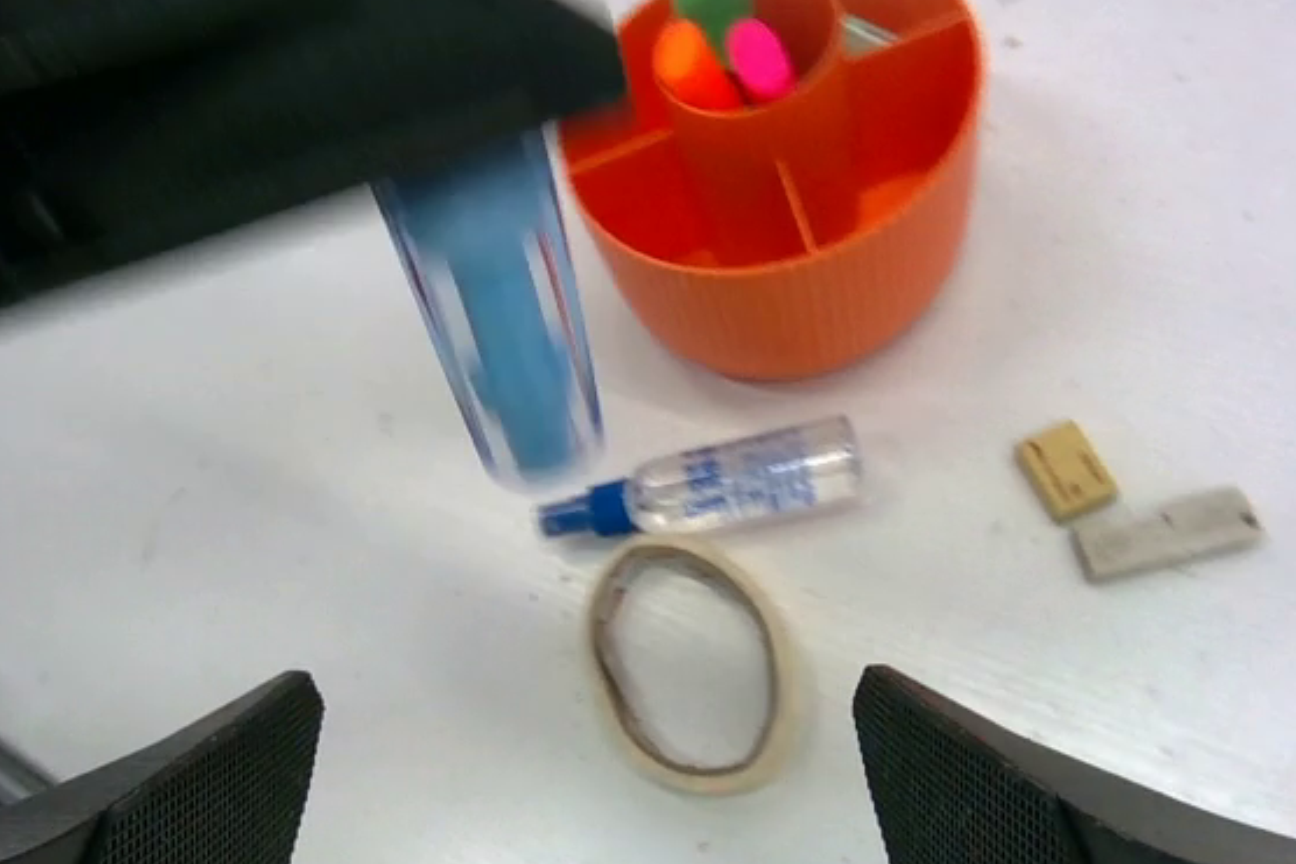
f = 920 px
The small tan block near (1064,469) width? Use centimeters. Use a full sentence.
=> From the image, the width of the small tan block near (1064,469) is estimated at 2.5 cm.
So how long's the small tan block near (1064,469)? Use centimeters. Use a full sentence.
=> Lengthwise, the small tan block near (1064,469) comes in at around 3.5 cm.
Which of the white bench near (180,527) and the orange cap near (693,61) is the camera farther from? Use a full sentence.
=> Out of the white bench near (180,527) and the orange cap near (693,61), the one further from the camera is the white bench.
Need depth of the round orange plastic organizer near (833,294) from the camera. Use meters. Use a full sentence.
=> In this image, the depth of the round orange plastic organizer near (833,294) is roughly 0.312 m.
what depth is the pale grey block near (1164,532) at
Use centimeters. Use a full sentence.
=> The pale grey block near (1164,532) has a depth from the camera of 31.1 cm.
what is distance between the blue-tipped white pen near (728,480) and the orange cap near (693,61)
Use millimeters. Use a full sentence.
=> As the crow flies, the blue-tipped white pen near (728,480) to the orange cap near (693,61) is 145 mm.
